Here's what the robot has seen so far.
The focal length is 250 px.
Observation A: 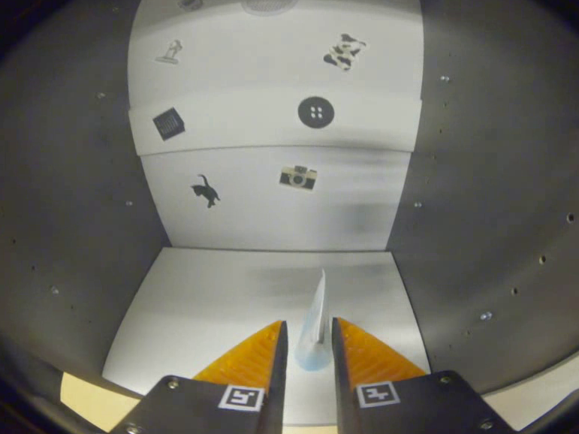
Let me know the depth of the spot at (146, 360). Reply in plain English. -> 16.9 centimetres, roughly.
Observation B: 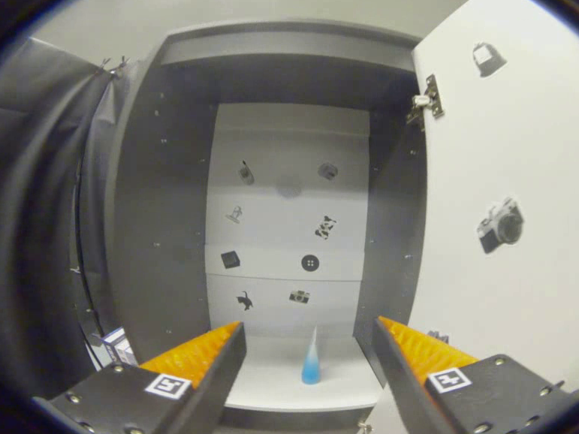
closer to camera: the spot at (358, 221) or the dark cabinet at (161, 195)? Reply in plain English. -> Going with the dark cabinet at (161, 195).
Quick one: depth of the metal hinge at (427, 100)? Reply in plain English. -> Roughly 24.1 centimetres.
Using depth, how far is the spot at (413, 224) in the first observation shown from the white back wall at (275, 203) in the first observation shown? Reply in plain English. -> 16.6 centimetres
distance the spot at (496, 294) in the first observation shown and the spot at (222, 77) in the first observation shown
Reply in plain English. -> Straight line: 32.3 centimetres.
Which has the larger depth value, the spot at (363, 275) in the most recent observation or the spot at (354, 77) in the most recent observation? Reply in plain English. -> Farther: the spot at (363, 275) in the most recent observation
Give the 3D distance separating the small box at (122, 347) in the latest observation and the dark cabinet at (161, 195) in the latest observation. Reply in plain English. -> Around 47.9 centimetres.
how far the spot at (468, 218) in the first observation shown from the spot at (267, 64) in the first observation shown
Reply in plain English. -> They're about 24.6 centimetres apart.
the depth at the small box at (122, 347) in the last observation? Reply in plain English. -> Around 42.1 centimetres.
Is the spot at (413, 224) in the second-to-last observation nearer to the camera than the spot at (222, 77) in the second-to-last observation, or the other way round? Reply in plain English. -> The spot at (222, 77) in the second-to-last observation is closest.
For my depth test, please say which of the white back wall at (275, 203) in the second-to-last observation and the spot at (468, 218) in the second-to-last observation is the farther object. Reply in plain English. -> The white back wall at (275, 203) in the second-to-last observation.
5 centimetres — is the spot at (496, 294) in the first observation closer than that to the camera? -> no
